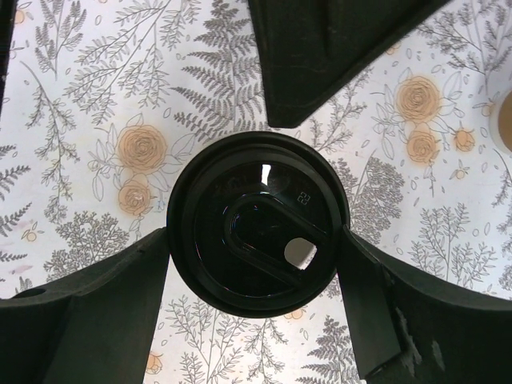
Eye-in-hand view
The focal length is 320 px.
What about the lid at x=258, y=200, within 5 cm of the jaw tips? Answer yes or no. -> Yes.
